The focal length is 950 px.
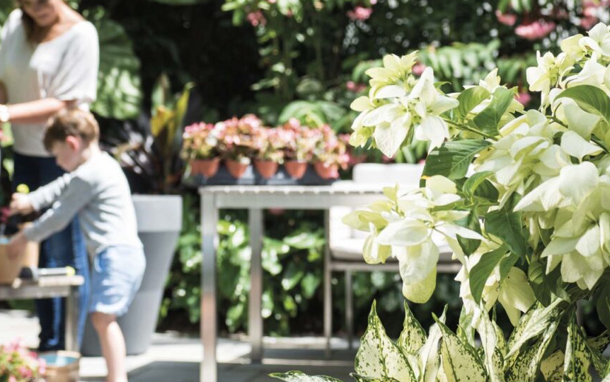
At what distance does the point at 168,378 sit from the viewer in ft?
12.7

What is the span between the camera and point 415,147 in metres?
5.12

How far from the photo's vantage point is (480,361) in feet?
2.43

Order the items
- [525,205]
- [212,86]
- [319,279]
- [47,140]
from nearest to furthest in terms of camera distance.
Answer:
[525,205], [47,140], [319,279], [212,86]

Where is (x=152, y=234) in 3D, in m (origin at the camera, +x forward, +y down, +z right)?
(4.18, 0.19, -0.67)

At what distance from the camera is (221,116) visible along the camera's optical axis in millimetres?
6070

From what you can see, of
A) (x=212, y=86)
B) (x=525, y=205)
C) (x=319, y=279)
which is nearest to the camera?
(x=525, y=205)

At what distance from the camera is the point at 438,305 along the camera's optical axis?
5129 mm

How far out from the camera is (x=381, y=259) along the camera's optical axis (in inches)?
28.2

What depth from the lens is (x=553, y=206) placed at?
2.15 ft

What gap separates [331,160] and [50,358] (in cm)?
131

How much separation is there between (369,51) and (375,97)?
4.84m

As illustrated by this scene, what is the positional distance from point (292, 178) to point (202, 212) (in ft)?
1.28

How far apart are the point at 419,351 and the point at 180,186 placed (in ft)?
15.3

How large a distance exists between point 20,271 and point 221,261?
1790mm

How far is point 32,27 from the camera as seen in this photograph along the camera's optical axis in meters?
3.83

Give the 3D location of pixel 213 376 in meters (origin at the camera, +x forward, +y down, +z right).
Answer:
(3.72, 0.73, -0.36)

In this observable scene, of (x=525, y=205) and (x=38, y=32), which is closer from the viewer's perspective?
(x=525, y=205)

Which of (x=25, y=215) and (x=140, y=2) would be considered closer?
(x=25, y=215)

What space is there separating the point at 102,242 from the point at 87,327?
3.13 ft

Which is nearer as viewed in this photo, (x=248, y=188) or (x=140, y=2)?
(x=248, y=188)

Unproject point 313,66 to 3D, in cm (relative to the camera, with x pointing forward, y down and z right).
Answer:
(552, -72, 5)

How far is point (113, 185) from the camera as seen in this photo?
11.3ft
